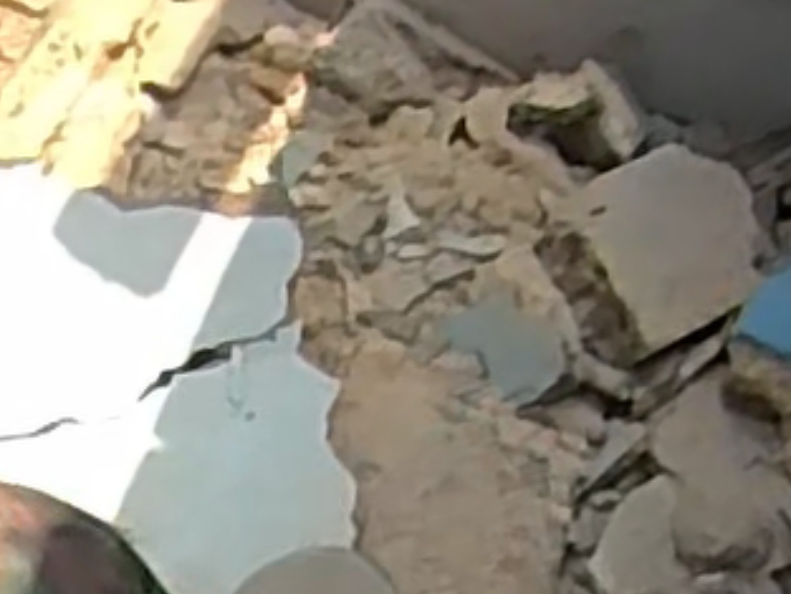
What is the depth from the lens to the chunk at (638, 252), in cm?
144.0
